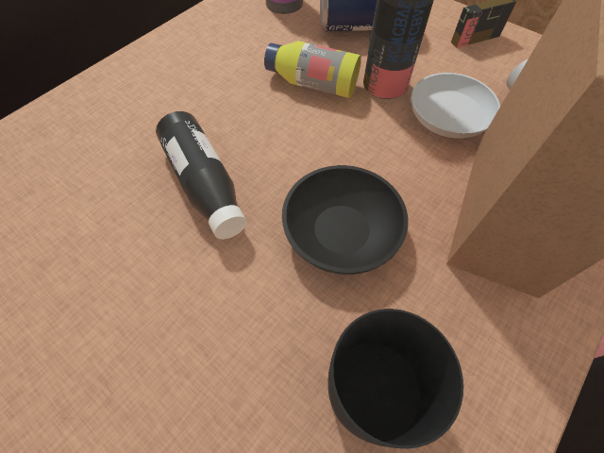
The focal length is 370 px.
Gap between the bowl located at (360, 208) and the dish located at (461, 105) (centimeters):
9.7
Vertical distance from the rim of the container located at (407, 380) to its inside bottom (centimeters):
7.5
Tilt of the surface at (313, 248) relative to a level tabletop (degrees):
29
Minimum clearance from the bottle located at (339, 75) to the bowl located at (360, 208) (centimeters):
11.0
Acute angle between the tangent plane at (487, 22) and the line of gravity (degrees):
0
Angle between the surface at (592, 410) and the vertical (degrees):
0
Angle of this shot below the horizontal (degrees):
60
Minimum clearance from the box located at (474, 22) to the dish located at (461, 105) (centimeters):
7.7
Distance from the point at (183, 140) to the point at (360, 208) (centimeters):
17.7
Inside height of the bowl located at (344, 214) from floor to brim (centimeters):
2.5
